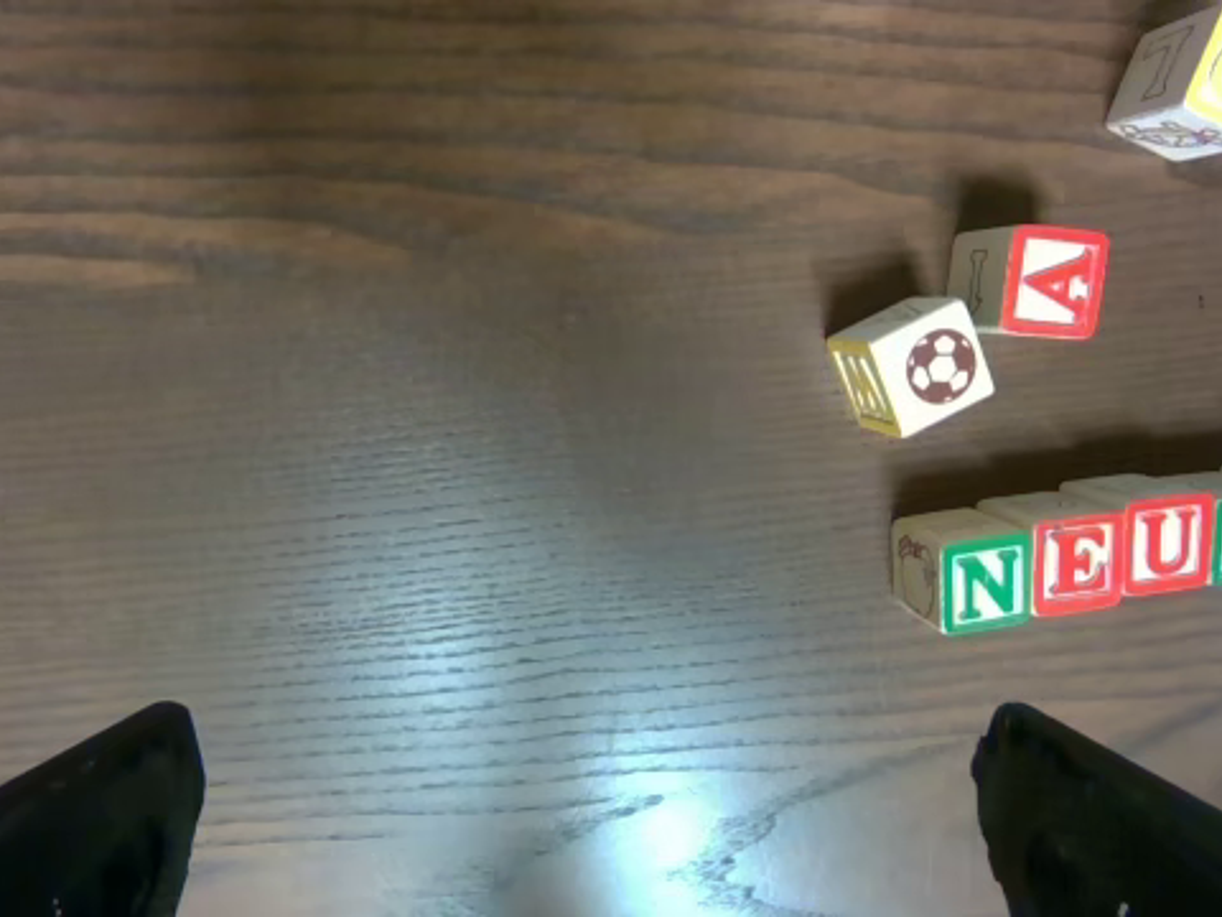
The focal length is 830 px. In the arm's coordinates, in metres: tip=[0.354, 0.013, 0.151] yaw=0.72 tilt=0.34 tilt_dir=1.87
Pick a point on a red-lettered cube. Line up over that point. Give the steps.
Red-lettered cube: at (1024, 268)
Going straight down, the gripper lands at: (502, 494)
Gap right in the picture ≈ 0.144 m
Gap up in the picture ≈ 0.068 m
Picture right, in the arm's axes = (cos(yaw), sin(yaw)) = (cos(0.72), sin(0.72)) = (0.752, 0.659)
Picture up, in the arm's axes = (-sin(yaw), cos(yaw)) = (-0.659, 0.752)
Move = gap right * picture right + gap up * picture up = 0.144 * (0.752, 0.659) + 0.068 * (-0.659, 0.752) = (0.063, 0.146) m
Target = tip + move = (0.354, 0.013) + (0.063, 0.146) = (0.417, 0.159) m
Distance to move = sqrt(0.063^2 + 0.146^2) = 0.159 m
Lined up already (within 0.02 m)? 0.159 >= 0.02, so no
